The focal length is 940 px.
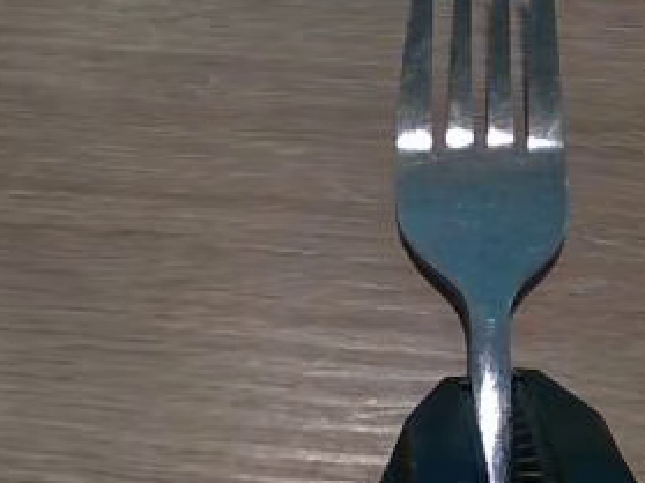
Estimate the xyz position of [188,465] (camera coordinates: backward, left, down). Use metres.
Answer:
(-0.111, 0.016, 0.026)

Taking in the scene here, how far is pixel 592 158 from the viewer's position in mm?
129

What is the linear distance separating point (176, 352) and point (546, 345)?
46 mm

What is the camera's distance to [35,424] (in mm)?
115

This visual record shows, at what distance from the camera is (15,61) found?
141mm

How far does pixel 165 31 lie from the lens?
5.56 inches

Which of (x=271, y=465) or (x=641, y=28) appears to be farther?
(x=641, y=28)

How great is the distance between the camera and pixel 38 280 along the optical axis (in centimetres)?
12.4

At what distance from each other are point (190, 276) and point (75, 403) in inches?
0.83

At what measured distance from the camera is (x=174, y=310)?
0.121 metres

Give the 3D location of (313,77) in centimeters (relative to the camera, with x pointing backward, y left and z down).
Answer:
(-13.6, 0.1, -2.3)

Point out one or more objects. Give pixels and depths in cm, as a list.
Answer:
- fork (482,158): 12.2 cm

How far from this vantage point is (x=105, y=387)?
117 millimetres

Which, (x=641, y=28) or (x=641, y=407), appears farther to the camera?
(x=641, y=28)

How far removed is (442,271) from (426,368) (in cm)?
1.2

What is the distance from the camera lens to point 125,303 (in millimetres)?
122

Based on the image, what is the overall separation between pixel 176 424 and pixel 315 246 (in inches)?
1.13
